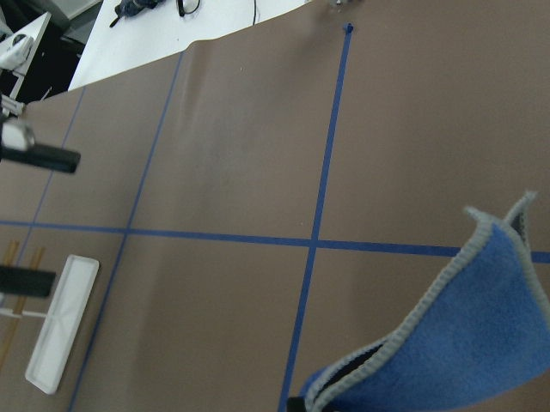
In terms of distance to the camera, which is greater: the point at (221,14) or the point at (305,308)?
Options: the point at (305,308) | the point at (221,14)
the point at (221,14)
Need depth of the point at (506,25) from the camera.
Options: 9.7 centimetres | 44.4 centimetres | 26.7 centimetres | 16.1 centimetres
44.4 centimetres
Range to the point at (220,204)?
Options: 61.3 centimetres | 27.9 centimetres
61.3 centimetres
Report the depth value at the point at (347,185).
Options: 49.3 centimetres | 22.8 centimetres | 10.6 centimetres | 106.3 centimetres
49.3 centimetres
